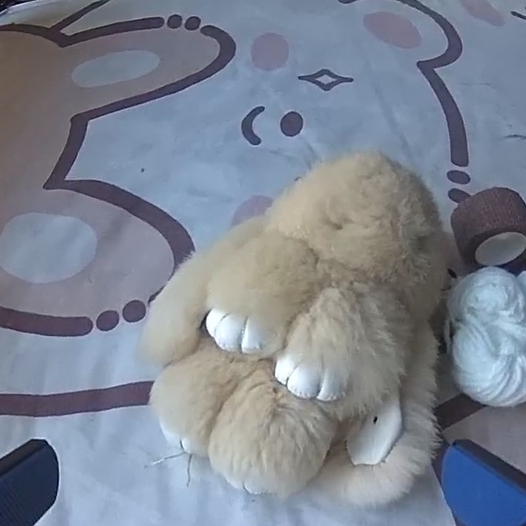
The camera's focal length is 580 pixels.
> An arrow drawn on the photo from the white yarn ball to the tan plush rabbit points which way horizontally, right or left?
left
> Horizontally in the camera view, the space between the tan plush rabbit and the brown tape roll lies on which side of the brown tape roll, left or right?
left
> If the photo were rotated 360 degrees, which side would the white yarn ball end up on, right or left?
right
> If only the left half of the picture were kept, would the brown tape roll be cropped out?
yes
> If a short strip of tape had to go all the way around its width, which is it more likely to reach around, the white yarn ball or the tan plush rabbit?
the white yarn ball
